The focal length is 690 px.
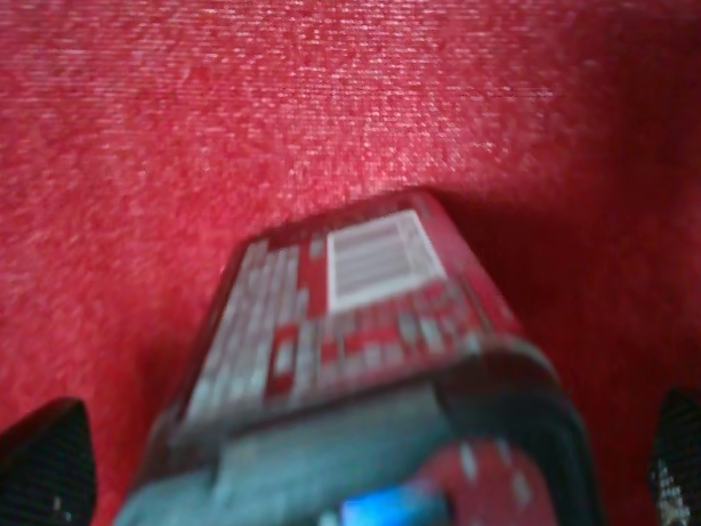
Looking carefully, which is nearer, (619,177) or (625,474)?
(619,177)

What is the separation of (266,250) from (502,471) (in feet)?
0.23

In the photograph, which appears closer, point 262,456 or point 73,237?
point 262,456

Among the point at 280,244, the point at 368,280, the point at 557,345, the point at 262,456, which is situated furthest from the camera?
the point at 557,345

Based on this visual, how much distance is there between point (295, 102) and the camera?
0.13m

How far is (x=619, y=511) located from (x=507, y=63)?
0.337ft

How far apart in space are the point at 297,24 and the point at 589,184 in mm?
62

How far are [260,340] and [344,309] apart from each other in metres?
0.01

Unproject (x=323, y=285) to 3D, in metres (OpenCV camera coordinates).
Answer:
(-0.004, 0.003, 0.092)

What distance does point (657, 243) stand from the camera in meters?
0.14

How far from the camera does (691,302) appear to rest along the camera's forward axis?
0.14 m

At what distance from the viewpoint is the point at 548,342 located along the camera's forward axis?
0.14 m

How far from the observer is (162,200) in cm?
13.3

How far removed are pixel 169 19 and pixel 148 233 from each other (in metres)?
0.04

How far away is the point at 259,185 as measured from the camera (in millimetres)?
132

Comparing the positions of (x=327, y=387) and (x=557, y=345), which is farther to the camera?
(x=557, y=345)

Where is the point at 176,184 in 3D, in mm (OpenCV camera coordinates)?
(-33, -15, 132)

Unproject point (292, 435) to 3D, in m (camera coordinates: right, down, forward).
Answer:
(-0.005, 0.015, 0.061)

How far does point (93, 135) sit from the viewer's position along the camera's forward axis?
0.423 feet

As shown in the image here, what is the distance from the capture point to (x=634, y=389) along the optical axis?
148 mm

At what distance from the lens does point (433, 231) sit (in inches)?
4.08

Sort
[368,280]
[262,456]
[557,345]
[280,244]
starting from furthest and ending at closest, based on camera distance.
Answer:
[557,345] > [280,244] > [368,280] > [262,456]

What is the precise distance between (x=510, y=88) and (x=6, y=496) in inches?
4.12
